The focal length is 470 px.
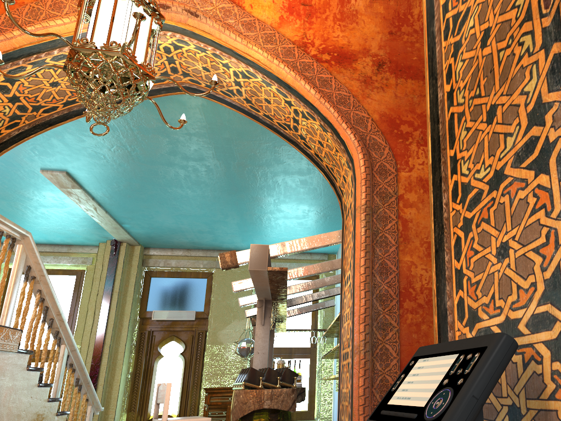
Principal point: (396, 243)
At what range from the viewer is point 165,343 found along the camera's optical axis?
10.7 m

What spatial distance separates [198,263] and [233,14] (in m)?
7.97

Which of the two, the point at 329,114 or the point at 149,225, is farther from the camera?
the point at 149,225

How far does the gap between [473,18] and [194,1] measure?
3548 mm

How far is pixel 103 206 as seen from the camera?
27.5 ft

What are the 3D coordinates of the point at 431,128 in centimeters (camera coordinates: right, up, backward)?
(15, 46, -185)

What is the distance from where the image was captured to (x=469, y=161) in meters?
1.43

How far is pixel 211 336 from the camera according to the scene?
35.1 ft

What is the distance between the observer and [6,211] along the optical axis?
849cm

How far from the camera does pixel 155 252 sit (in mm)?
10879

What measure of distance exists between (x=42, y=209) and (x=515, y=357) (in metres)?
9.94

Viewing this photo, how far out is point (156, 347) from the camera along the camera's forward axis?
1061 cm

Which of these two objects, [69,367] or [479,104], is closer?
[479,104]

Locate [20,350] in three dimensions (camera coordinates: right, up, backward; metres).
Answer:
(-4.35, -1.25, -5.47)

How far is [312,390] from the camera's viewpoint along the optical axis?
10899 mm

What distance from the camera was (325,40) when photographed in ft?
14.3

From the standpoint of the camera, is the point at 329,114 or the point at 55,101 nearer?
the point at 329,114

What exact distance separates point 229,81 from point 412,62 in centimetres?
185

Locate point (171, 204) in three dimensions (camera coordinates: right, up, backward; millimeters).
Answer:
(-3988, 704, -8385)

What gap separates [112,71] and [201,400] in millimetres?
9019

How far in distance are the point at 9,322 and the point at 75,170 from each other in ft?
8.53

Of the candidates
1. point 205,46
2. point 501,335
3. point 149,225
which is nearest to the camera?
point 501,335

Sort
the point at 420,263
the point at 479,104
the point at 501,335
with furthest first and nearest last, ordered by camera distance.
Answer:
the point at 420,263, the point at 479,104, the point at 501,335
